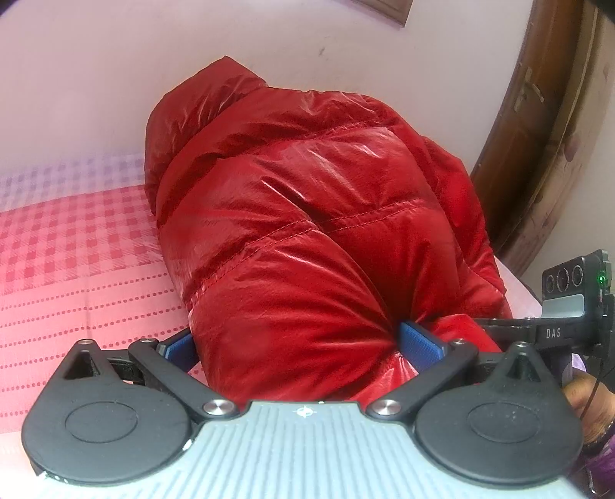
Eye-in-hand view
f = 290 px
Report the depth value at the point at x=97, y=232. 0.213 meters
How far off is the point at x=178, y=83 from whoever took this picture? 0.275 meters
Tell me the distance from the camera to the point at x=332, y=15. 0.302 meters
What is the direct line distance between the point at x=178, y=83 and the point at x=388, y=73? 0.339 meters
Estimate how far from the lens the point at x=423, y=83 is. 0.449 meters
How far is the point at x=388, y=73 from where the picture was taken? 0.406 meters
